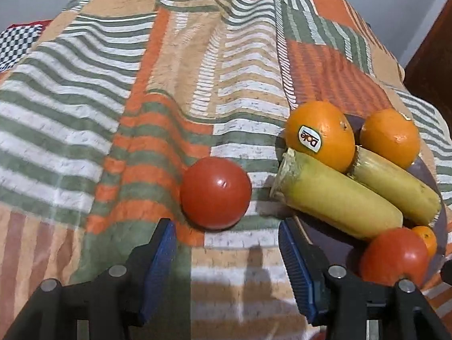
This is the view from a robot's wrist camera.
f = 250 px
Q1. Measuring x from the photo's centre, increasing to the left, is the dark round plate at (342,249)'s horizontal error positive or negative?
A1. negative

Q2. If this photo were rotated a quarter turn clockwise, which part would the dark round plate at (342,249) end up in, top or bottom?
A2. bottom

